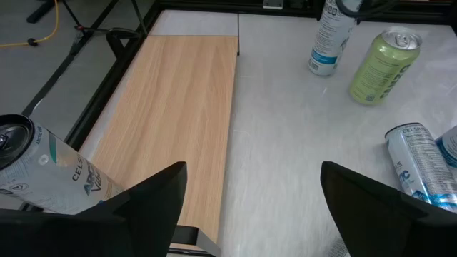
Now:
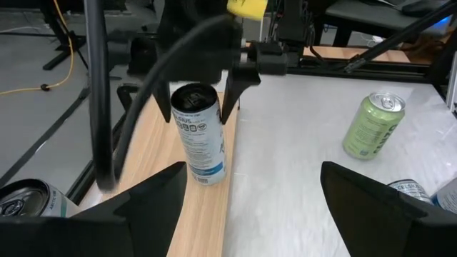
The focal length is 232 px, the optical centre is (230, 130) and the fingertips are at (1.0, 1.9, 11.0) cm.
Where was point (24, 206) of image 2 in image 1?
[8, 141]
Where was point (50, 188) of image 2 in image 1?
[34, 124]
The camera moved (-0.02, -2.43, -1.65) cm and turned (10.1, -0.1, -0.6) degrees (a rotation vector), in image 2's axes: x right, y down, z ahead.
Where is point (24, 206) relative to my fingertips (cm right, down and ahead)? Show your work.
Match in image 1: (8, 141)
Lens distortion: small
Corrected for the turn = (8, 141) rotated by (-10.1, 0.1, 0.6) degrees = (3, 180)
Parallax in y = 180 - 206 = -26 px
Pixels from centre = 180 - 130 = 50 px
Depth = (focal length * move down - pixels from centre * move ahead) / parallax = (232 * (-2.43) - 50 * (-1.65)) / (-26) = (-563.76 - (-82.5)) / (-26) = -481.26 / (-26) = 18.5 cm
Right of the camera ≈ -16.7 cm
Down from the camera ≈ 6.1 cm
Offset = (right, down, depth) - fingertips = (-16.7, 6.1, 18.5) - (1.0, 1.9, 11.0) = (-17.7, 4.2, 7.5) cm
Between the fingers? no
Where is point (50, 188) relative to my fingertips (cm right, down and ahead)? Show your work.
Match in image 1: (34, 124)
Lens distortion: small
Corrected for the turn = (34, 124) rotated by (-10.1, 0.1, 0.6) degrees = (33, 163)
Parallax in y = 163 - 188 = -25 px
Pixels from centre = 163 - 130 = 33 px
Depth = (focal length * move down - pixels from centre * move ahead) / parallax = (232 * (-2.43) - 33 * (-1.65)) / (-25) = (-563.76 - (-54.45)) / (-25) = -509.31 / (-25) = 20.4 cm
Right of the camera ≈ -16.1 cm
Down from the camera ≈ 5.1 cm
Offset = (right, down, depth) - fingertips = (-16.1, 5.1, 20.4) - (1.0, 1.9, 11.0) = (-17.1, 3.2, 9.4) cm
Between the fingers? no
